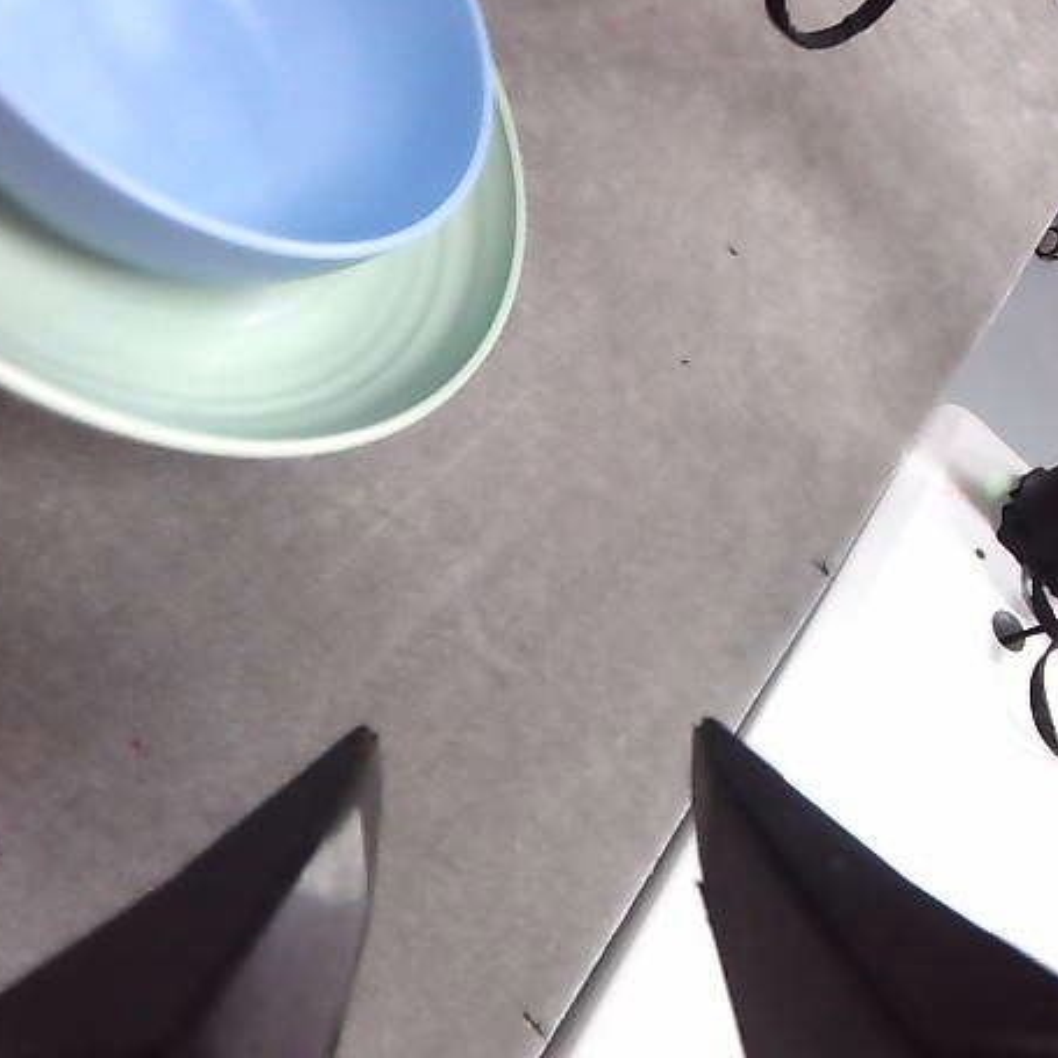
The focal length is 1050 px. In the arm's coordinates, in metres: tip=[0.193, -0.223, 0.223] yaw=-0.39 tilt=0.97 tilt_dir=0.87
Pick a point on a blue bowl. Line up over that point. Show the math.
Blue bowl: pixel (201, 80)
Where the gripper would land: (237, 975)
Error right in the image ≈ -0.059 m
Error up in the image ≈ 0.230 m
Image right, in the arm's axes = (cos(yaw), sin(yaw)) = (cos(-0.39), sin(-0.39)) = (0.925, -0.380)
Image up, in the arm's axes = (-sin(yaw), cos(yaw)) = (0.380, 0.925)
Move = error right × image right + error up × image up = -0.059 × (0.925, -0.380) + 0.230 × (0.380, 0.925) = (0.033, 0.235) m
New position = tip + move = (0.193, -0.223) + (0.033, 0.235) = (0.226, 0.012) m
Length of the move = √(0.033² + 0.235²) = 0.237 m
Lined up before the move (within 0.02 m)? 0.237 ≥ 0.02, so no
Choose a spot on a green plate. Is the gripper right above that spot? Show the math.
Green plate: pixel (242, 363)
Where the gripper would land: (237, 975)
Error right in the image ≈ -0.030 m
Error up in the image ≈ 0.166 m
Image right, in the arm's axes = (cos(yaw), sin(yaw)) = (cos(-0.39), sin(-0.39)) = (0.925, -0.380)
Image up, in the arm's axes = (-sin(yaw), cos(yaw)) = (0.380, 0.925)
Move = error right × image right + error up × image up = -0.030 × (0.925, -0.380) + 0.166 × (0.380, 0.925) = (0.035, 0.165) m
New position = tip + move = (0.193, -0.223) + (0.035, 0.165) = (0.228, -0.058) m
Length of the move = √(0.035² + 0.165²) = 0.169 m
Lined up (within 0.02 m)? 0.169 ≥ 0.02, so no
